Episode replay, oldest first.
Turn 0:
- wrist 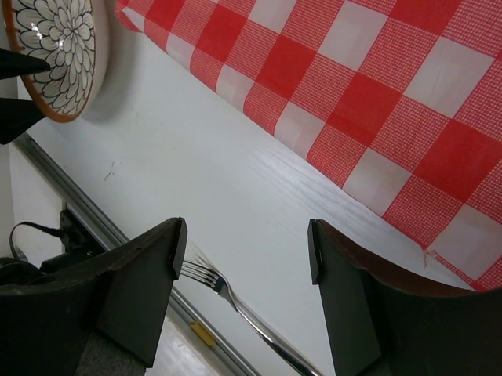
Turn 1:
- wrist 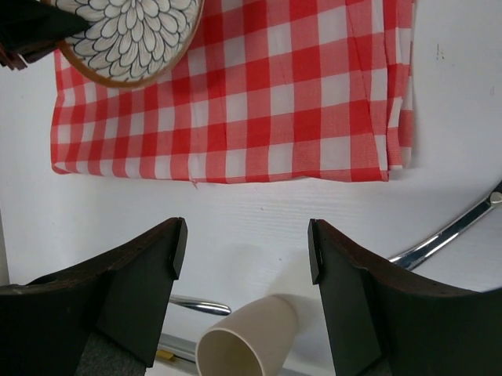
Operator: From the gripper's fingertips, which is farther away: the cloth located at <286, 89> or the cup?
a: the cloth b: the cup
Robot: a
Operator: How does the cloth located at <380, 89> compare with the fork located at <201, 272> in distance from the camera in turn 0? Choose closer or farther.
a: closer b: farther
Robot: a
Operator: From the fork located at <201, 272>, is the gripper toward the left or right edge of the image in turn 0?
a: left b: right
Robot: b
